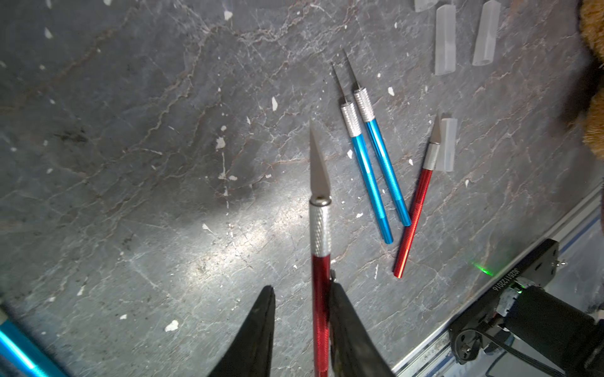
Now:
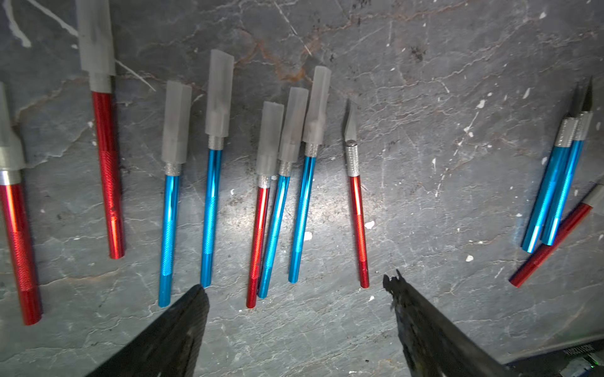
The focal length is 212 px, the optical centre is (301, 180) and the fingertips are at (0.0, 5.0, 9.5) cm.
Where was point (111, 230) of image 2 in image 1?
out of view
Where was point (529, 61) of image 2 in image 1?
[250, 71]
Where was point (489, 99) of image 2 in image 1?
[227, 133]
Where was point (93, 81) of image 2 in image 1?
out of view
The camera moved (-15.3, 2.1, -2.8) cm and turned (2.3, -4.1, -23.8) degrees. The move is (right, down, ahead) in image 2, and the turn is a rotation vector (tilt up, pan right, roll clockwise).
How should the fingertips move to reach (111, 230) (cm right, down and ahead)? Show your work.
Same point in image 1: out of view, so can't triangulate
Depth by eye ≈ 12.6 cm
Right of the camera ≈ -11.3 cm
Down from the camera ≈ 2.8 cm
From the fingertips = (right, down, depth) - fingertips = (-11.3, 2.8, 12.6) - (0.0, 5.0, 9.5) = (-11.3, -2.2, 3.1) cm
Between the fingers? no
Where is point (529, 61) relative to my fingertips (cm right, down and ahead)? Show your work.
Same point in image 1: (250, 71)
Lens distortion: small
With the camera's turn undone = (250, 71) rotated by (-2.3, 4.1, 23.8) degrees = (311, 74)
Disparity in x = 311 - 529 = -218 px
Pixels from centre = 311 - 301 = 10 px
Depth = (focal length × move right - pixels from centre × move ahead) / disparity = (212 × (-15.3) - 10 × (-2.8)) / (-218) = (-3243.6 - (-28)) / (-218) = -3215.6 / (-218) = 14.8 cm
Right of the camera ≈ 16.0 cm
Down from the camera ≈ -7.9 cm
From the fingertips = (right, down, depth) - fingertips = (16.0, -7.9, 14.8) - (0.0, 5.0, 9.5) = (16.0, -12.9, 5.3) cm
Between the fingers? no
